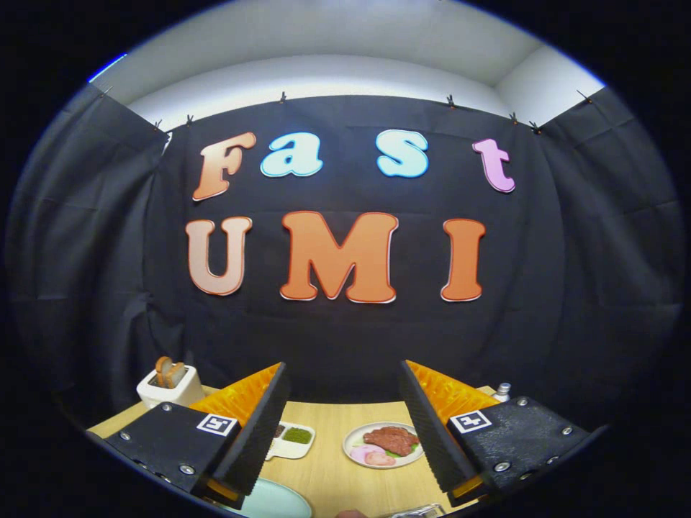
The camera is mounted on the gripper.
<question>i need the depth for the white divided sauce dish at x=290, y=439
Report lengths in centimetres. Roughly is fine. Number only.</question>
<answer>40</answer>
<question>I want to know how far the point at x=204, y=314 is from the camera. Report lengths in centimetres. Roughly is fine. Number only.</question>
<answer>77</answer>
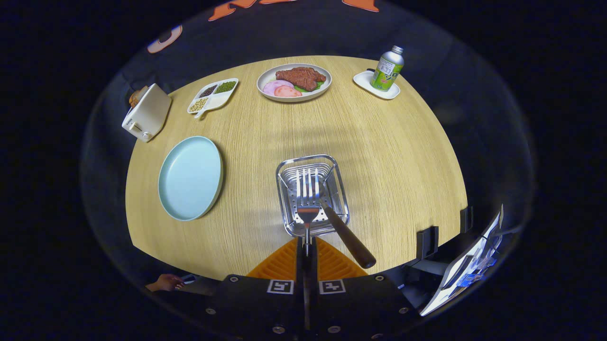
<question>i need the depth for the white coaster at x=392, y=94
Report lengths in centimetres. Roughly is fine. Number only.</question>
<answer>35</answer>
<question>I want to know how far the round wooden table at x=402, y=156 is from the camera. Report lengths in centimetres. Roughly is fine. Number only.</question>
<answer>29</answer>
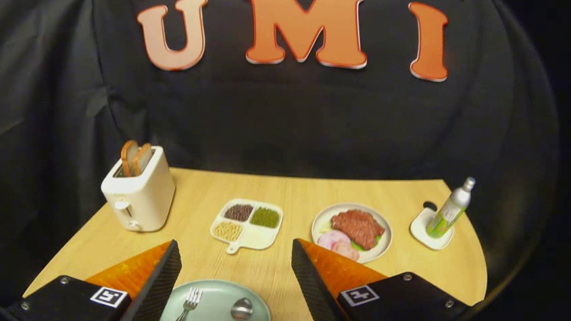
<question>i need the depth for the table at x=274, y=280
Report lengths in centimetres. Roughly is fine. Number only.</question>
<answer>40</answer>
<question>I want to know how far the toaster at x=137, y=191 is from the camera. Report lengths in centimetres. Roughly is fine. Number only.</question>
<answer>39</answer>
